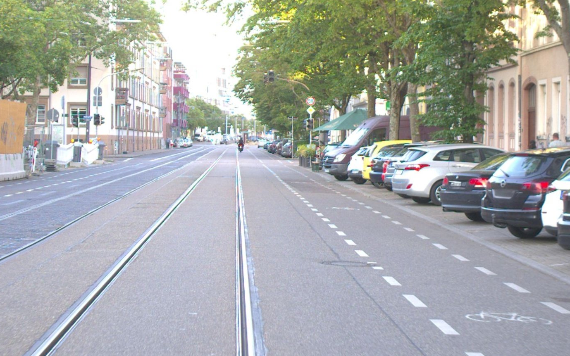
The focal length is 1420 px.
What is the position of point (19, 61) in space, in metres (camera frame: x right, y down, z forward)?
(-12.78, -5.58, 67.89)

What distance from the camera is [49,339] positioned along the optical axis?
10.9 m

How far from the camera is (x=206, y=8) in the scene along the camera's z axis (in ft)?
156

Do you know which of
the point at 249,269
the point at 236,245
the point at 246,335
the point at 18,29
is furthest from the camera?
the point at 18,29

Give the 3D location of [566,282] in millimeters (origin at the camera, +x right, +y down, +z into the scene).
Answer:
(3430, 1261, 17342)

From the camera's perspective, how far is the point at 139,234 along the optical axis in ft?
74.8

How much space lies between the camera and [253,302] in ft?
45.2

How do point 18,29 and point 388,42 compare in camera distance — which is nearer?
point 388,42

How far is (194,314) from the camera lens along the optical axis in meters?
12.5

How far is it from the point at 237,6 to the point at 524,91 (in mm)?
13636

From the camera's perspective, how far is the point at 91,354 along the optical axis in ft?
33.3

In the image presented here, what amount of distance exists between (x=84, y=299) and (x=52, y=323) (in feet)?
5.93

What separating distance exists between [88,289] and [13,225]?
11232 mm

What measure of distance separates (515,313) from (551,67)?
37.1 metres

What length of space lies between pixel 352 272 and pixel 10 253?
16.9 ft

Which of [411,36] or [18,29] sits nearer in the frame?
[411,36]

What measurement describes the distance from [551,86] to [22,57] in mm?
27717

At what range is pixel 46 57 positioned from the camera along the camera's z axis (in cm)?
7520

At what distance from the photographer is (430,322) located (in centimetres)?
1263

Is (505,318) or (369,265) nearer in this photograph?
(505,318)

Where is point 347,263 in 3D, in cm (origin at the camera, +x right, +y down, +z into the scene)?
(81, 112, 1865)

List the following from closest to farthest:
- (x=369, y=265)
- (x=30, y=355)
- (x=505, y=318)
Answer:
(x=30, y=355), (x=505, y=318), (x=369, y=265)

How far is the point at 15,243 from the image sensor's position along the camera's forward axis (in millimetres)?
21284
